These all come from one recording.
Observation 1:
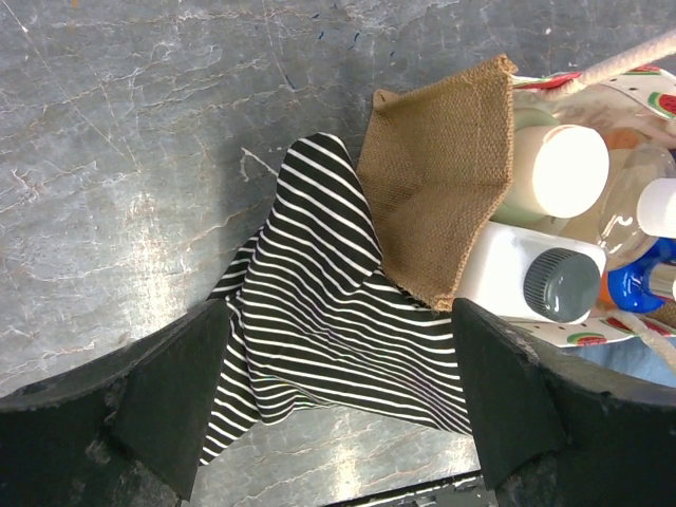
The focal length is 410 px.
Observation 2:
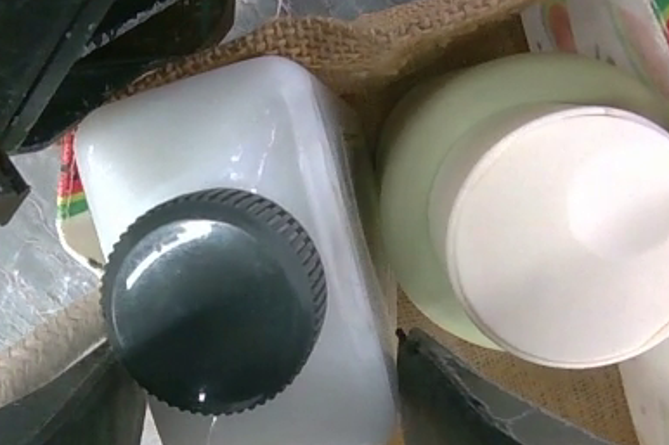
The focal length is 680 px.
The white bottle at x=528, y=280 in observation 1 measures 4.3 centimetres across.
